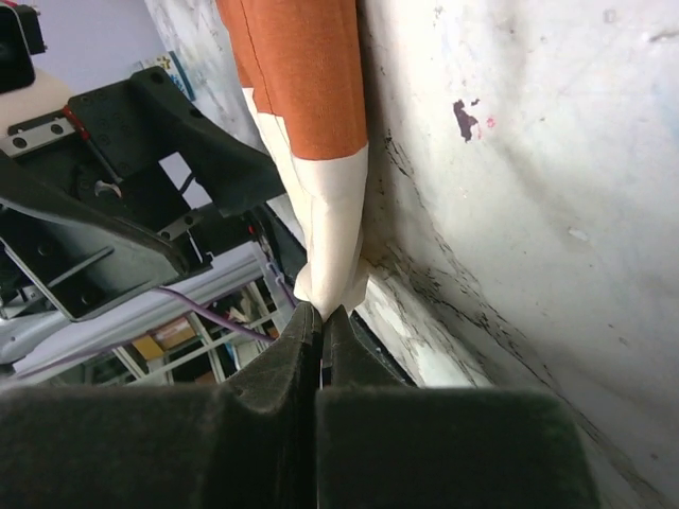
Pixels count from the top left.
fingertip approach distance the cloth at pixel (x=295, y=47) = 0.010 m
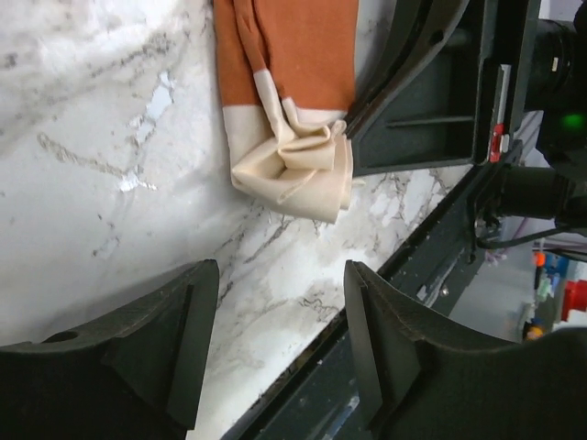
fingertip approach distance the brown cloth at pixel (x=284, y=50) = 0.076 m
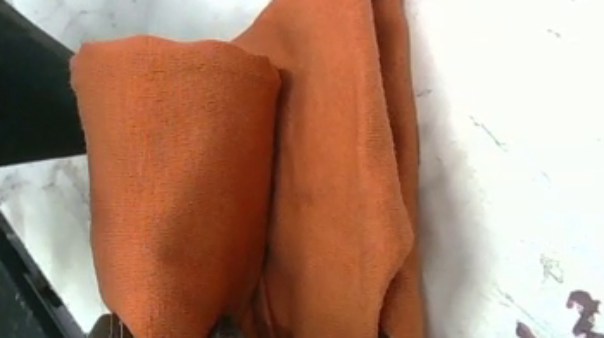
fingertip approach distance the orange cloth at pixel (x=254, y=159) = 0.015 m
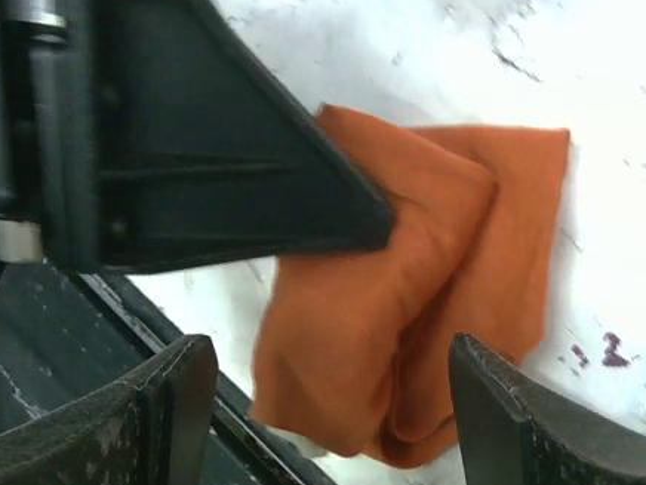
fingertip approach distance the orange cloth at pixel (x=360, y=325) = 0.013 m
